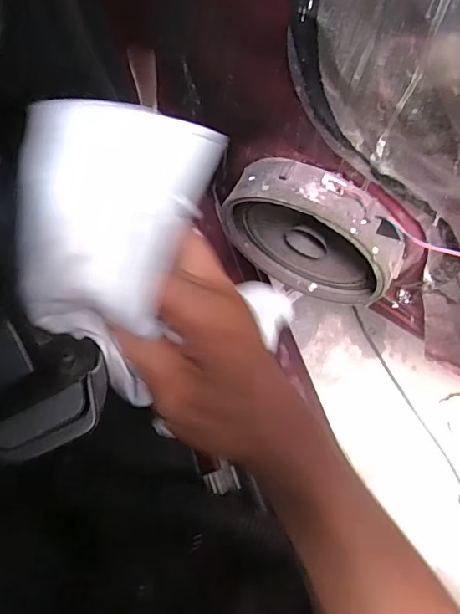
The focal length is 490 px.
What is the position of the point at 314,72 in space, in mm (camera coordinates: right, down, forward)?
(51, -144, 299)

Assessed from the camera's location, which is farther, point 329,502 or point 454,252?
point 454,252

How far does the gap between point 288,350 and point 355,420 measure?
0.385 m

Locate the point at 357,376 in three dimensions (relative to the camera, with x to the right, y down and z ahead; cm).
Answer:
(24.6, 13.3, 94.2)

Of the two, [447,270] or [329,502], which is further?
[447,270]

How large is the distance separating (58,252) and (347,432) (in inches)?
32.81

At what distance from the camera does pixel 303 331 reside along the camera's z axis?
96.3cm

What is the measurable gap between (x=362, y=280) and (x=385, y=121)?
18.7 cm

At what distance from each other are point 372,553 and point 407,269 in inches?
11.06

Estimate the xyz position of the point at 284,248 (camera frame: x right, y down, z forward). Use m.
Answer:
(0.056, -0.060, 0.501)

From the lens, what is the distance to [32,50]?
0.297 m

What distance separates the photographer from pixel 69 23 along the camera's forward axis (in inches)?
11.93

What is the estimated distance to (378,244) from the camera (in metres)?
0.392

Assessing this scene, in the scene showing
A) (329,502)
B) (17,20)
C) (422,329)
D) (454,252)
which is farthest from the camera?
(422,329)

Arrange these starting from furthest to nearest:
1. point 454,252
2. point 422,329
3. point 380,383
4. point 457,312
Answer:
point 380,383 > point 422,329 > point 457,312 > point 454,252

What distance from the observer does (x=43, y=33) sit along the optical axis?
0.971 feet

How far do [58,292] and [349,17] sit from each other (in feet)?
0.663

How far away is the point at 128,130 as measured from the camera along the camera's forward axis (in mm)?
194

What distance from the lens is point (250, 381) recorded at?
229 mm

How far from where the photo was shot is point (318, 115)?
330 mm

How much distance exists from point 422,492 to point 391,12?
86.1 centimetres

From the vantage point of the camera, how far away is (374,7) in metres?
0.242
